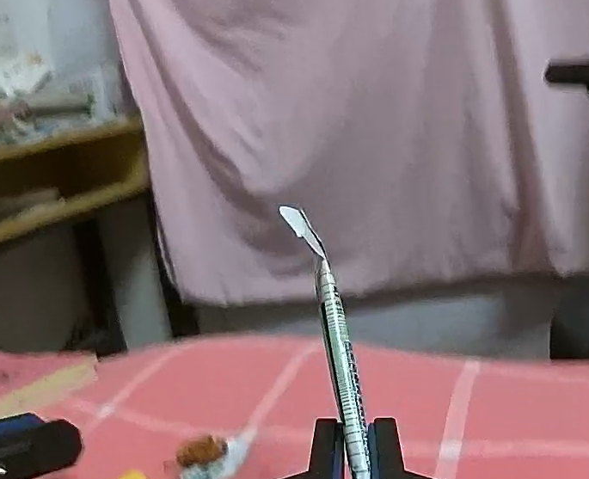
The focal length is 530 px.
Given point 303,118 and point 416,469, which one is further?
point 303,118

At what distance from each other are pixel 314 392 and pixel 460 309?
811mm

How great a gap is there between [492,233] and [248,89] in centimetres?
56.9

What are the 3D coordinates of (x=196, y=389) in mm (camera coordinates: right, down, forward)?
(-64, 95, 327)

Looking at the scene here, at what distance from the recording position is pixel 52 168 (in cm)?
110.6

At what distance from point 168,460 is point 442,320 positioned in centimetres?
88.4

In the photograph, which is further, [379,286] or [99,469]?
[379,286]

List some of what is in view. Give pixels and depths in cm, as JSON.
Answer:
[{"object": "thin silvery wrapper", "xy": [340, 358], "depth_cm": 11.6}]

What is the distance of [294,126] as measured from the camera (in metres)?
1.047

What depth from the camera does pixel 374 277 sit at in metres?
1.072

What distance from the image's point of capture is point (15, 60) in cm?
118.3

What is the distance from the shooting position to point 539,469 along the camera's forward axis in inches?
7.59

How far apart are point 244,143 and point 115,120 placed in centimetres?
29.6

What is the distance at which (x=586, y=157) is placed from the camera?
0.804 m

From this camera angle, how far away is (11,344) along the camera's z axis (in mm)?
1192

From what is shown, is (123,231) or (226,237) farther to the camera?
(123,231)

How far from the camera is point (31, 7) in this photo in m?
1.232

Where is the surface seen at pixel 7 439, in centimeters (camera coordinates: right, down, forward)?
(-10.5, 6.8, 15.9)
